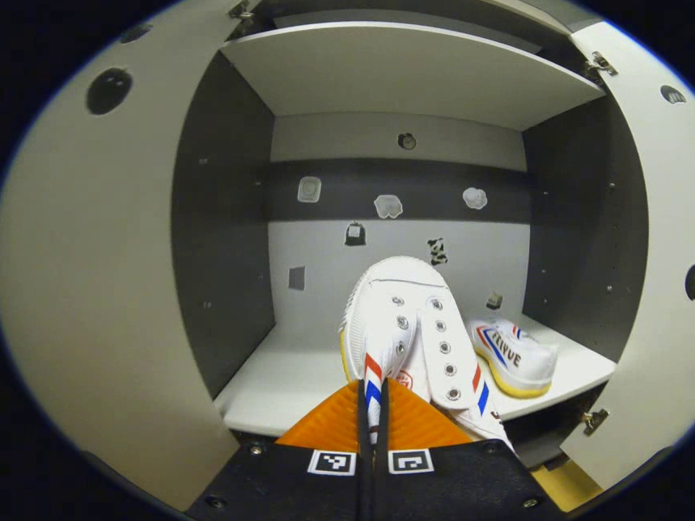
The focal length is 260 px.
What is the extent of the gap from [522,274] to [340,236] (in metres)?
0.263

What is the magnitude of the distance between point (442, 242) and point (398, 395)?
0.783ft

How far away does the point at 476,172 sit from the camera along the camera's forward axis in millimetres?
284

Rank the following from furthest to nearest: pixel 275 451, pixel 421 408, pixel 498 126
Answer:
pixel 498 126 > pixel 421 408 > pixel 275 451

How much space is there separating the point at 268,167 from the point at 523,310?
0.423m

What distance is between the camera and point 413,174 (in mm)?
289

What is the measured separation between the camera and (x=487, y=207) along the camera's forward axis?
0.292 m

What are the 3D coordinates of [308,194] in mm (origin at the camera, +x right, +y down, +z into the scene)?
(-48, -90, 299)

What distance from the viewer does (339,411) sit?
9.8 cm

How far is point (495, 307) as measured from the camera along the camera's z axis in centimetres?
31.8

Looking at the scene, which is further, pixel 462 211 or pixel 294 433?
pixel 462 211

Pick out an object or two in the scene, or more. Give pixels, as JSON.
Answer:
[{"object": "pale shelf", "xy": [276, 379]}, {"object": "white shoe", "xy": [413, 327]}]

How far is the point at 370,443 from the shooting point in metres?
0.075

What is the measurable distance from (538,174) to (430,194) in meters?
0.172

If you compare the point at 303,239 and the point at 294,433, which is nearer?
the point at 294,433

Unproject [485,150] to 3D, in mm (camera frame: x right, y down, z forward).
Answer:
(177, -167, 278)

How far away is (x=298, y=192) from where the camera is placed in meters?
0.299

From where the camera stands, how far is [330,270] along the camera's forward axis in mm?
316
